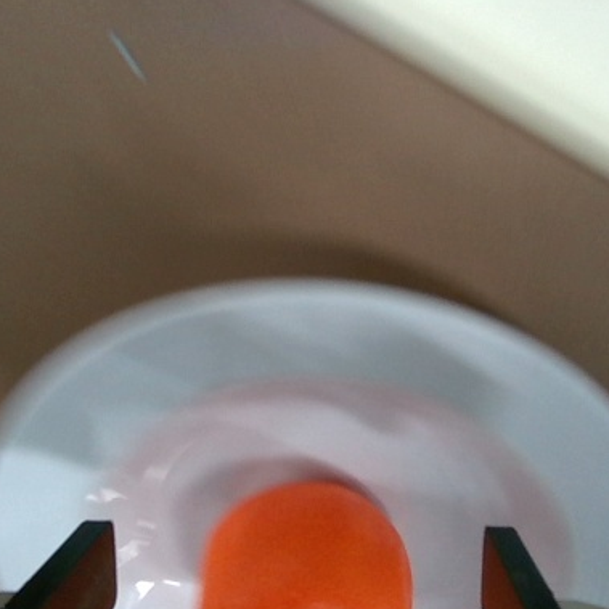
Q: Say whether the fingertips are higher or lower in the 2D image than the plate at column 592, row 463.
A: lower
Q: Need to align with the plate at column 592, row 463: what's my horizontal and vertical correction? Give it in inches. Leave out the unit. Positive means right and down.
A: 3.4, -0.7
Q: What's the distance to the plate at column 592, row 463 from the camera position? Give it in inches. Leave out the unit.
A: 7.3
